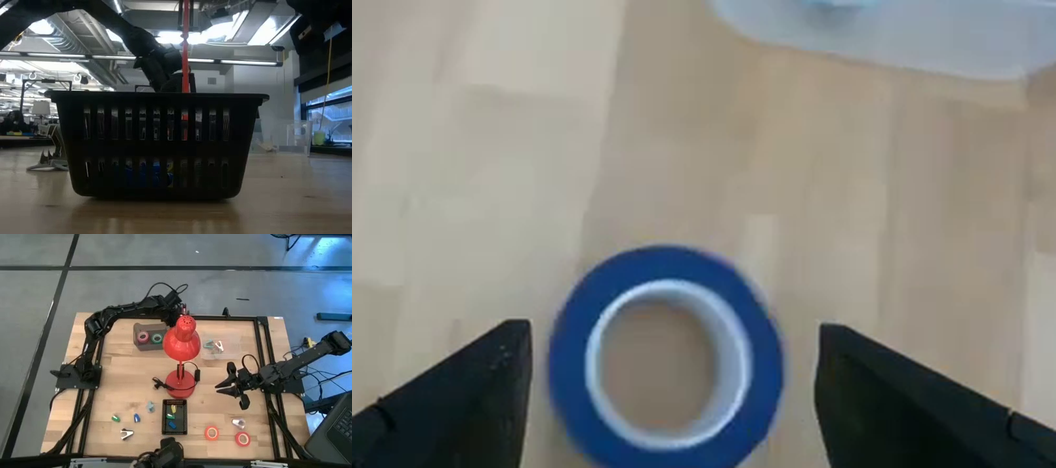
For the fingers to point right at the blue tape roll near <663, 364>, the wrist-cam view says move down.
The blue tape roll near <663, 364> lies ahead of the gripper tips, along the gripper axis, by 2.8 in.
